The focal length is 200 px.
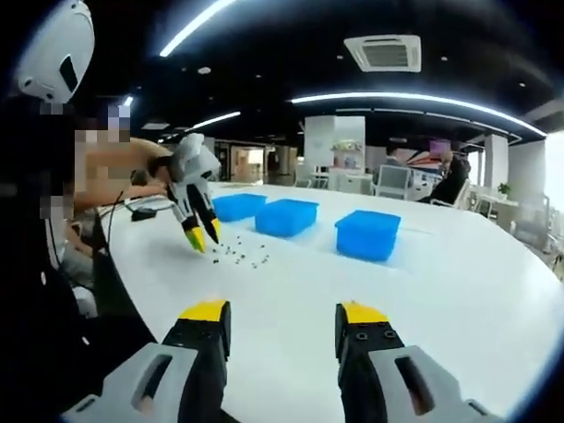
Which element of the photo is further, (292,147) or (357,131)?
(292,147)

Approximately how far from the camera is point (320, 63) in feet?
7.57

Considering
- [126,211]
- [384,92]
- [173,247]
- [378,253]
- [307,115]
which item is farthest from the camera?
[307,115]

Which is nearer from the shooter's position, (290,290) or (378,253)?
(290,290)

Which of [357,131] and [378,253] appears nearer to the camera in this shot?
[378,253]

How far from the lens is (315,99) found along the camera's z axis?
3597 millimetres

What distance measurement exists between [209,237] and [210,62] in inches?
124.30

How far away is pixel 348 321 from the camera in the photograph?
0.08 metres

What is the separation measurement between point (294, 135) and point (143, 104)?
3.82 metres

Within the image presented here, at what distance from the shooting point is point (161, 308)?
0.19 metres

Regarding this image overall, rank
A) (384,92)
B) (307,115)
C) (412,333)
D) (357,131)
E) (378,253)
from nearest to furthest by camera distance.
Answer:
(412,333)
(378,253)
(384,92)
(357,131)
(307,115)

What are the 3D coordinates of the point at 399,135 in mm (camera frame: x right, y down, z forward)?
(2966, -1934, 4020)

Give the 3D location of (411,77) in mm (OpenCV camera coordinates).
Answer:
(2059, -2150, 2027)

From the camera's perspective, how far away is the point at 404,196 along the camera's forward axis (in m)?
2.33

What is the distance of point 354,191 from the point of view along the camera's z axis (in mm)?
3150

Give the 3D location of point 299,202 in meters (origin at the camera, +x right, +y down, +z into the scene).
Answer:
(0.053, -0.026, 0.587)

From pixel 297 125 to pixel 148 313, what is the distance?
16.079 feet

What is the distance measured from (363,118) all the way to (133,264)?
14.827 ft

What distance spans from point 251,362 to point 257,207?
52.0 centimetres

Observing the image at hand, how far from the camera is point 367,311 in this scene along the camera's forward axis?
0.287 ft

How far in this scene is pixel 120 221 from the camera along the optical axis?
1.701 ft

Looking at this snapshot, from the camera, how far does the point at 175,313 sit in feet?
0.61

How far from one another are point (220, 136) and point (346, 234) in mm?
4989
